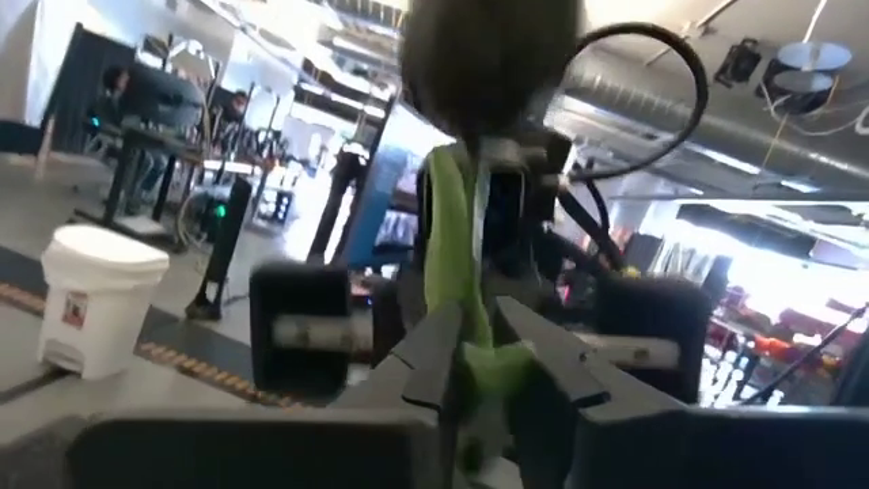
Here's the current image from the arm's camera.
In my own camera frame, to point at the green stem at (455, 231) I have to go up.
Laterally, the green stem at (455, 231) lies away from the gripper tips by 0.6 cm left.
